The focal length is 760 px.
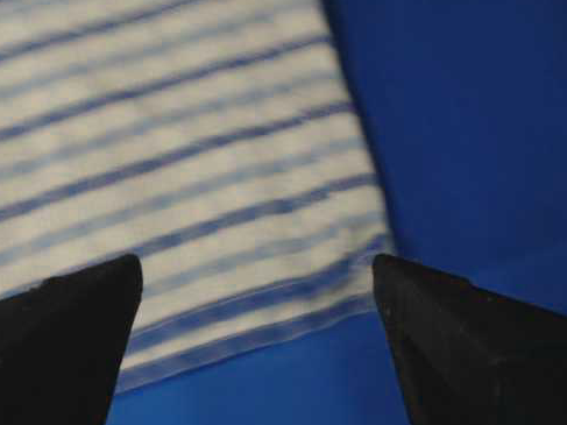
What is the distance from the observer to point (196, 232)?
249mm

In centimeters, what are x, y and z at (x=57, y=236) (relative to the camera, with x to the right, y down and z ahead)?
(-7.3, 0.8, 24.3)

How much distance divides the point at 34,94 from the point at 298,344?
12.2cm

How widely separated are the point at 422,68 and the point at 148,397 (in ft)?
0.493

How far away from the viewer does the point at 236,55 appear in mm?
268

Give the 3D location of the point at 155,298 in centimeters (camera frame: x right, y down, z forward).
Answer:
(-4.1, 2.8, 24.1)

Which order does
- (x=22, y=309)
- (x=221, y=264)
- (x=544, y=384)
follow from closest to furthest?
(x=544, y=384) → (x=22, y=309) → (x=221, y=264)

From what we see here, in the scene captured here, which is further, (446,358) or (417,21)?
(417,21)

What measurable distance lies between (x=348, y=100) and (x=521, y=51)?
70 millimetres

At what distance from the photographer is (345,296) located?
248 millimetres

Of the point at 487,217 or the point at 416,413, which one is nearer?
the point at 416,413

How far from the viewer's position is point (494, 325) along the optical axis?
10.2 centimetres

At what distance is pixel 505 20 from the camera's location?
28.6 cm

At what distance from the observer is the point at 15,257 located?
0.239m

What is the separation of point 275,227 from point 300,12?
0.080 meters

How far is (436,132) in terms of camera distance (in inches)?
10.64

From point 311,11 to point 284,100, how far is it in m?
0.036

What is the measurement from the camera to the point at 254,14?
0.892 ft

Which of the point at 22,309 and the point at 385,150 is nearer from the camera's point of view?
the point at 22,309

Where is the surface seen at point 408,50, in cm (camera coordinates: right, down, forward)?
(4.5, -5.9, 27.9)

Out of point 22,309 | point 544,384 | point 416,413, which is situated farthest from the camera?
point 416,413

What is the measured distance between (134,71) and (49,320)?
0.171 meters

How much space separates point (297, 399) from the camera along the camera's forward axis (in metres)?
0.238
